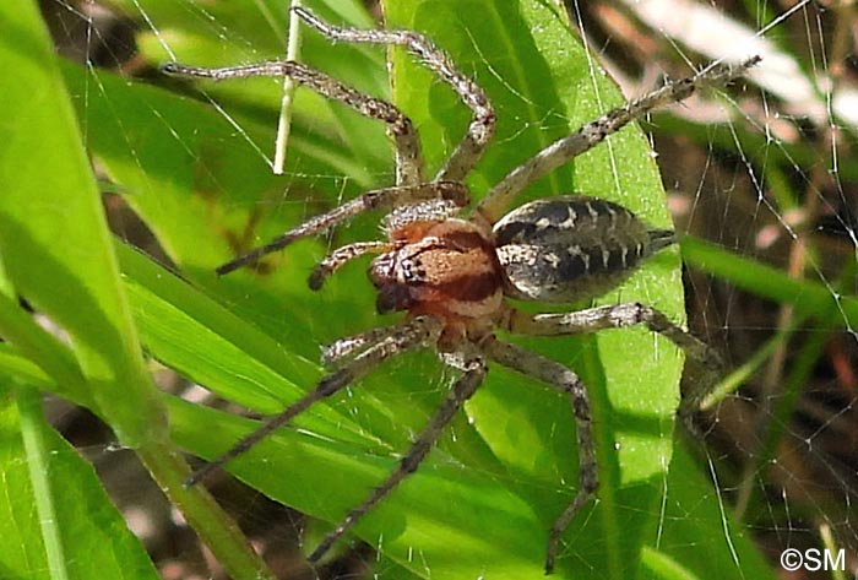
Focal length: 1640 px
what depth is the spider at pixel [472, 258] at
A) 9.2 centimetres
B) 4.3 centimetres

A)

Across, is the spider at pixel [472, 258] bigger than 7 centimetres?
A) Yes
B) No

B)

